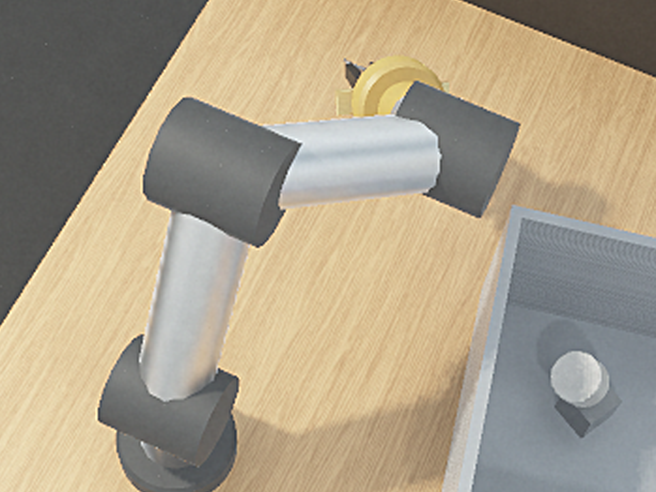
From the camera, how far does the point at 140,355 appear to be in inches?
39.74

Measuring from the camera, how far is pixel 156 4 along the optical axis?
2266 mm

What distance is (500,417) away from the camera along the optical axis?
3.845 ft

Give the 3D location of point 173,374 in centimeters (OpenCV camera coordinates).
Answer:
(-12.3, 10.3, 98.2)

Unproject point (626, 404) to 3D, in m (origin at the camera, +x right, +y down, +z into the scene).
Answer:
(0.293, 0.156, 1.185)

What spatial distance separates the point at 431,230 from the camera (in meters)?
1.27

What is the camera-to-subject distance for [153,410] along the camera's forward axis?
998 mm

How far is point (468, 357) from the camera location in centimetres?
119.1

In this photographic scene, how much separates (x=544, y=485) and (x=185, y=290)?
1.377ft

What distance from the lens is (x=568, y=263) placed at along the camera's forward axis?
1136 millimetres

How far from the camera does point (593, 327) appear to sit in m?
1.22
